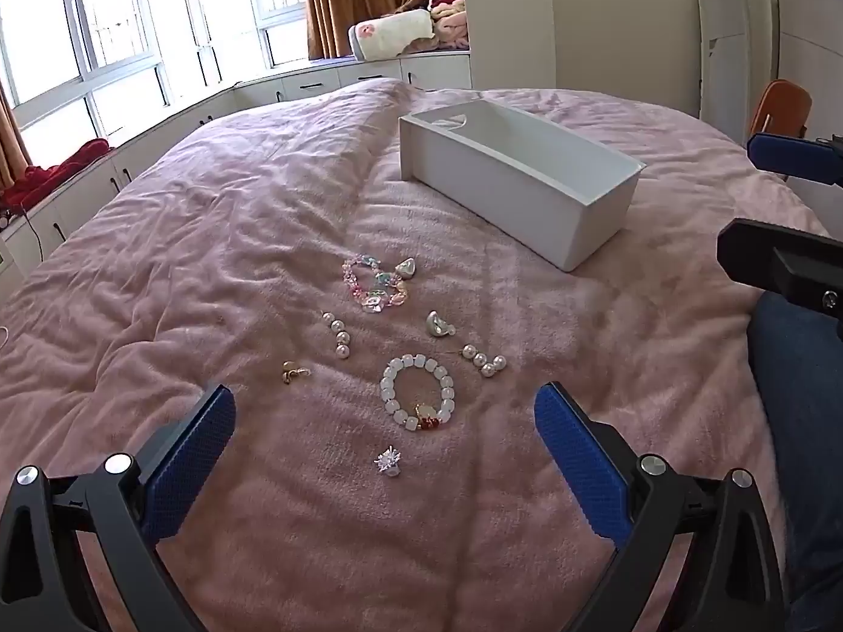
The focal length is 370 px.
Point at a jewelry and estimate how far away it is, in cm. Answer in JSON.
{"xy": [426, 418], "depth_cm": 26.8}
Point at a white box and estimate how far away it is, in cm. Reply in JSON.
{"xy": [554, 188], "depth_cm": 33.0}
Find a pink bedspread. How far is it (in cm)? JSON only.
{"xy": [204, 279], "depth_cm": 40.7}
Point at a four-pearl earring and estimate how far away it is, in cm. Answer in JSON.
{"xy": [336, 325], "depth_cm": 33.5}
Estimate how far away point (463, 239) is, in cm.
42.8
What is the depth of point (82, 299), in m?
0.491
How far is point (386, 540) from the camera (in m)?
0.197
